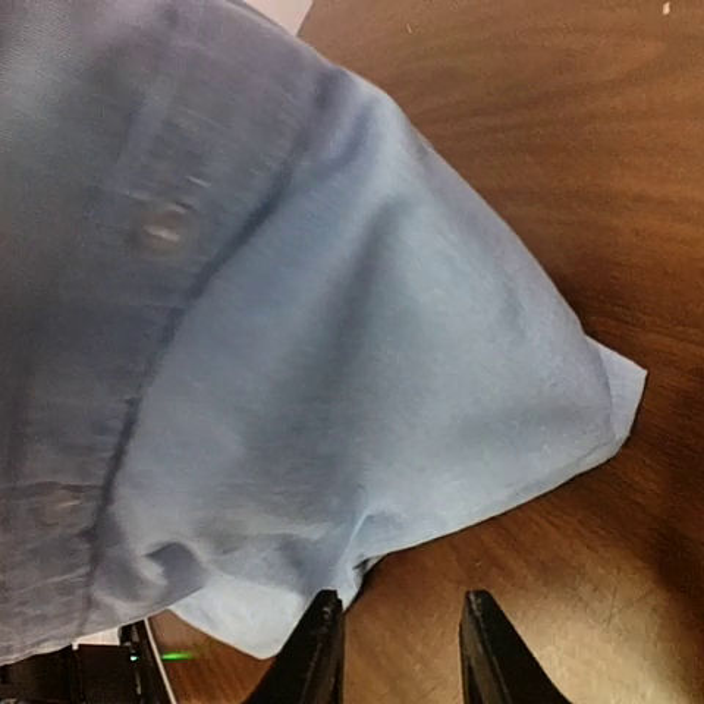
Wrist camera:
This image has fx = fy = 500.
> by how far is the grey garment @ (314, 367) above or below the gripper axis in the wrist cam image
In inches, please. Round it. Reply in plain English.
It's 2 in up.
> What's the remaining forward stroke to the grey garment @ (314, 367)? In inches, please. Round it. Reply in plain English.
Around 1 in forward.
